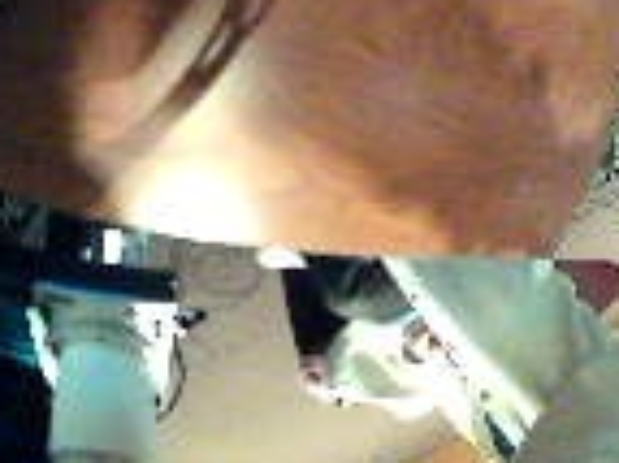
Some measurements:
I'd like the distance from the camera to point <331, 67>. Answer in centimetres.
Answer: 16.9 centimetres.
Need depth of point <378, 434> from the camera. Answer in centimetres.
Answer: 288.8 centimetres.
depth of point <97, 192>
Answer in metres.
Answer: 0.173 metres.
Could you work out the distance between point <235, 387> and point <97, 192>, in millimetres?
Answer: 1776 millimetres.
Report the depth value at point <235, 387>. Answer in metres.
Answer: 1.710 metres.
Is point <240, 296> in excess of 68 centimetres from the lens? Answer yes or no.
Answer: Yes.
